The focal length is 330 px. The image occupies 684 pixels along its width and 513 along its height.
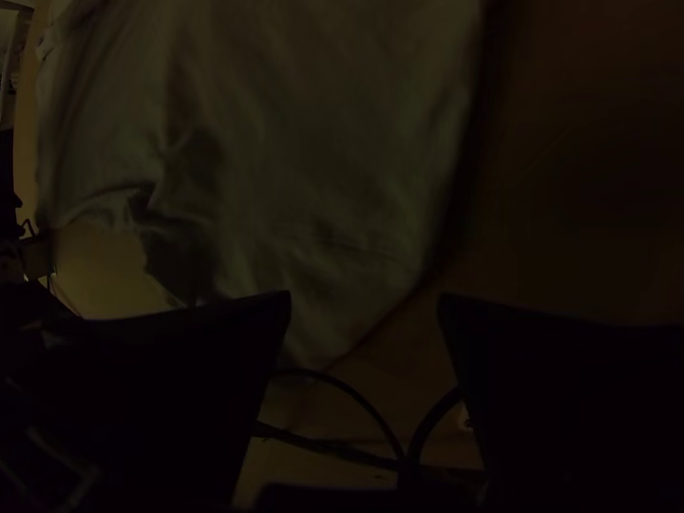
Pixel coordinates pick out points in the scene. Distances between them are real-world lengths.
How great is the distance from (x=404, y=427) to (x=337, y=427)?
2.09 inches

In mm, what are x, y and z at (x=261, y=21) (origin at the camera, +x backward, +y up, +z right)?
(-161, 144, -54)

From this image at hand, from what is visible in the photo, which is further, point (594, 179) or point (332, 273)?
point (332, 273)

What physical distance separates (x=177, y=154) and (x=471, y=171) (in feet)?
0.62

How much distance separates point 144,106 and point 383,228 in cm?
21.3

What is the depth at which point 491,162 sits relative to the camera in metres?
0.15

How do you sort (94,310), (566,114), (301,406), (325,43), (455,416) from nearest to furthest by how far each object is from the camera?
(566,114)
(325,43)
(455,416)
(301,406)
(94,310)

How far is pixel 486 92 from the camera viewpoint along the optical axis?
0.444ft

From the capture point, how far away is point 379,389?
208 millimetres

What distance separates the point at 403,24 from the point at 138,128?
0.22 m

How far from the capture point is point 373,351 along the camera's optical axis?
0.20 m

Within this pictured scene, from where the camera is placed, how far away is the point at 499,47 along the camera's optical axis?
0.12 meters

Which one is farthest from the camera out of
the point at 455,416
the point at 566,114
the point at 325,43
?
the point at 455,416

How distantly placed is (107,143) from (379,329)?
0.29 metres

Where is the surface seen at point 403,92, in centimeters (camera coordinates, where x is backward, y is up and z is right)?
(-14.8, 8.2, 3.0)

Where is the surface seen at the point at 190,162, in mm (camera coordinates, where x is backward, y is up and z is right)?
(-200, 61, -105)

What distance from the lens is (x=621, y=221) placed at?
0.419ft

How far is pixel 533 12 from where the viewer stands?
0.366 ft

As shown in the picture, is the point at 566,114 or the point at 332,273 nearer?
the point at 566,114

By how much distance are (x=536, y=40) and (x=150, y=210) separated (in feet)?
0.89

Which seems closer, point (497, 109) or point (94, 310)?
point (497, 109)

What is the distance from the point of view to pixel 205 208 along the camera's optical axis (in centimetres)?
20.8

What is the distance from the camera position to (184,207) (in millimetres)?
209
